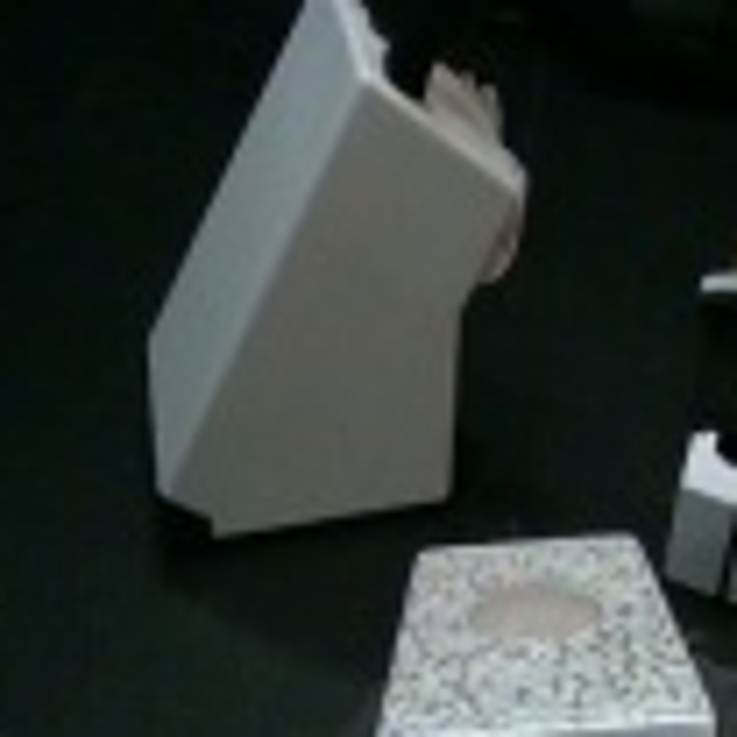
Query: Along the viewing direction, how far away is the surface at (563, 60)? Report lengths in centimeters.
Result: 63.1 centimeters
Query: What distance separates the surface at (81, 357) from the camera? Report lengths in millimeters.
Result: 466 millimeters
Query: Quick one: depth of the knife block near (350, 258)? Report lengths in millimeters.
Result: 363 millimeters
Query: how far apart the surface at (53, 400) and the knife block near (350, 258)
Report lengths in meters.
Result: 0.148 meters
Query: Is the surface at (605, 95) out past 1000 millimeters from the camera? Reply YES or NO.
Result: NO
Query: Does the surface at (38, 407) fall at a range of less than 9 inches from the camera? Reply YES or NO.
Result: NO
